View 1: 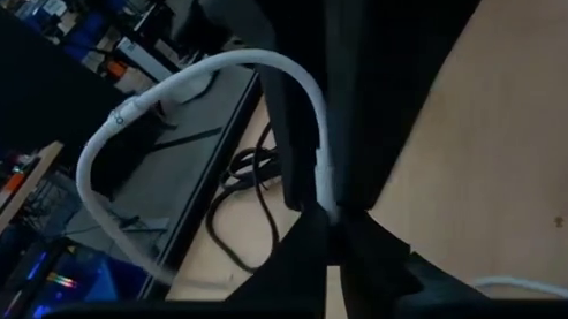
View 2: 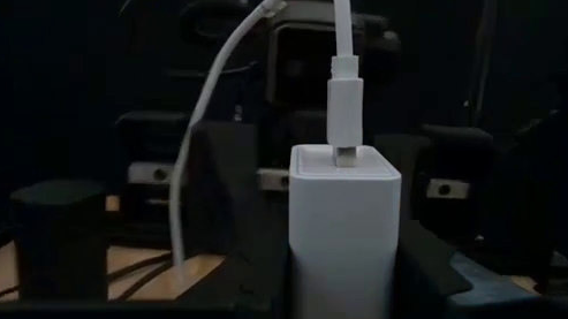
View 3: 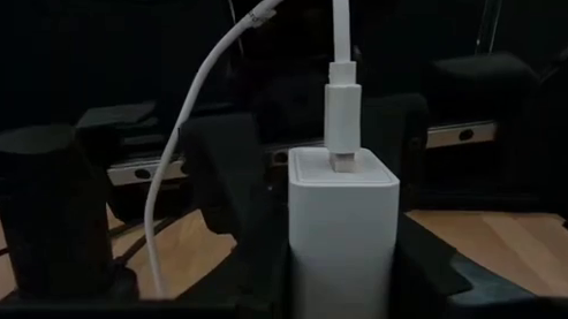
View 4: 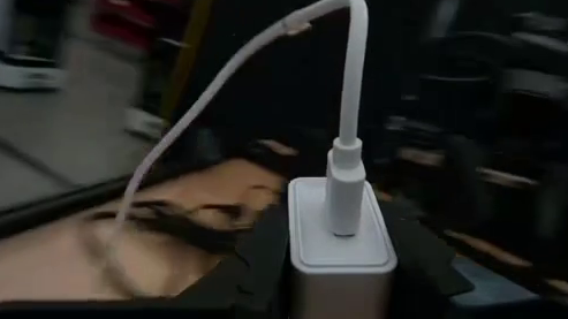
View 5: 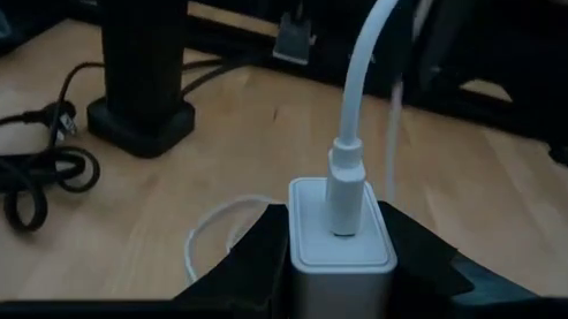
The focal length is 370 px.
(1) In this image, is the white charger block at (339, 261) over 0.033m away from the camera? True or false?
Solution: true
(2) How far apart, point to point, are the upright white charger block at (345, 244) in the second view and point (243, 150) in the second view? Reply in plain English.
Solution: As the crow flies, the upright white charger block at (345, 244) in the second view to point (243, 150) in the second view is 0.11m.
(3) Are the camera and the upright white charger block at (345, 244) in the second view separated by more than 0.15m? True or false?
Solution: false
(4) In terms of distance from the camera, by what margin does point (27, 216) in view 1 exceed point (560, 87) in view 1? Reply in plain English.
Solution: Point (27, 216) in view 1 is farther from the camera than point (560, 87) in view 1 by 1.59m.
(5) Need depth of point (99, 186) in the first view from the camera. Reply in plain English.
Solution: The depth at point (99, 186) in the first view is 3.01m.
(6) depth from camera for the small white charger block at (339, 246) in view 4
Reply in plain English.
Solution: The estimated depth of the small white charger block at (339, 246) in view 4 from the camera is 0.08m.
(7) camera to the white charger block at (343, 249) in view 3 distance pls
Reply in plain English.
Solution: The white charger block at (343, 249) in view 3 sits 0.08m from the camera.
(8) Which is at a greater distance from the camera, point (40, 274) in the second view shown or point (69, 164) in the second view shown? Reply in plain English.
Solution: Depth comparison of point (40, 274) in the second view shown and point (69, 164) in the second view shown: the farther is point (69, 164) in the second view shown.
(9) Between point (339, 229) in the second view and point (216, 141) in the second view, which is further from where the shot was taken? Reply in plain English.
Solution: Of the pair point (216, 141) in the second view and point (339, 229) in the second view, the one farther out is point (216, 141) in the second view.
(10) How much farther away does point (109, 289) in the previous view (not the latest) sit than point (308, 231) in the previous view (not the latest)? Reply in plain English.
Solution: How much farther point (109, 289) in the previous view (not the latest) is than point (308, 231) in the previous view (not the latest) from the camera: 0.23m.
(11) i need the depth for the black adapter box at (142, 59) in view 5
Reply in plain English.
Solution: The range from the camera to the black adapter box at (142, 59) in view 5 is 0.29m.
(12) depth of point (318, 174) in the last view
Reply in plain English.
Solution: From the lens, point (318, 174) in the last view is about 0.37m away.
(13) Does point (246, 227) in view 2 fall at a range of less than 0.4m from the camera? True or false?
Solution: true
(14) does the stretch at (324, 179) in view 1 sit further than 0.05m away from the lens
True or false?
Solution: true
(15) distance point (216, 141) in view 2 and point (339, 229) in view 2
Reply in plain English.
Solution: Going straight from point (216, 141) in view 2 to point (339, 229) in view 2 covers 0.12m.
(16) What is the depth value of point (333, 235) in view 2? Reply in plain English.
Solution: In camera coordinates, point (333, 235) in view 2 has a depth of 0.08m.
